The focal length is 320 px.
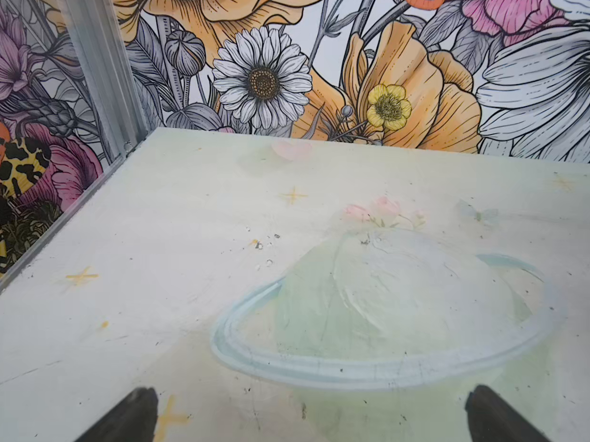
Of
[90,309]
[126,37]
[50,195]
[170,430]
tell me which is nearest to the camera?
[170,430]

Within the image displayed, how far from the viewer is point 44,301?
244mm

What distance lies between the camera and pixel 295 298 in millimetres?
247

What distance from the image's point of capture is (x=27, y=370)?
0.678ft

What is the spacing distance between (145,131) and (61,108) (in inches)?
4.41

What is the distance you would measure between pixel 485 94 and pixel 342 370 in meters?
0.37

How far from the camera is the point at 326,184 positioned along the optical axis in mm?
360

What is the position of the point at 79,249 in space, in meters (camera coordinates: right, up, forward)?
(-0.181, -0.022, 0.283)

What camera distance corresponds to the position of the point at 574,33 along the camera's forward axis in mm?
346

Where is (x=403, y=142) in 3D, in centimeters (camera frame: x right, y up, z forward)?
(15.4, 10.4, 44.8)

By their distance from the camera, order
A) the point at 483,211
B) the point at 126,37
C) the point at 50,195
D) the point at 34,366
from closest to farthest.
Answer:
the point at 34,366, the point at 483,211, the point at 50,195, the point at 126,37

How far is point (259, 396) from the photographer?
19.5 centimetres

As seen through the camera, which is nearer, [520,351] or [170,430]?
[170,430]

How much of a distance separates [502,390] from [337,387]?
0.346 feet

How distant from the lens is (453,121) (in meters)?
0.42

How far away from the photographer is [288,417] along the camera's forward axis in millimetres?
186

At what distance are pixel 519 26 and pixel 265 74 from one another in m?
0.30

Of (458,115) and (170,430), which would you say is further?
(458,115)

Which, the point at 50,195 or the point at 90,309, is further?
the point at 50,195

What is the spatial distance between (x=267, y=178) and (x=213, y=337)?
189 mm

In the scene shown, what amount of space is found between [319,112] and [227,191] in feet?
0.58

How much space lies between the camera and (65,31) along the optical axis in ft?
1.21

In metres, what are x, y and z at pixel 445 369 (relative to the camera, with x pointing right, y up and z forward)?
(0.100, -0.092, 0.206)
